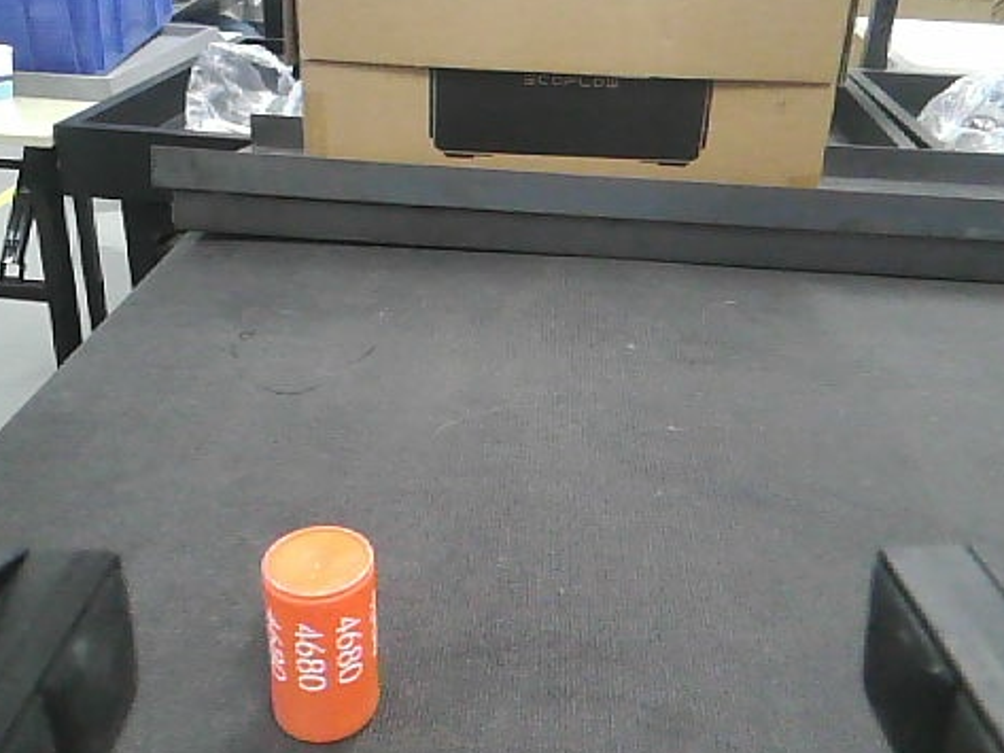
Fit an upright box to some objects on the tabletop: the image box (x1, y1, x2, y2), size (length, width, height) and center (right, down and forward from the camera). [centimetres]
orange can: [261, 526, 380, 742], [4.5, 4.2, 8.1], [-7.7, 11.4, 45.8] cm

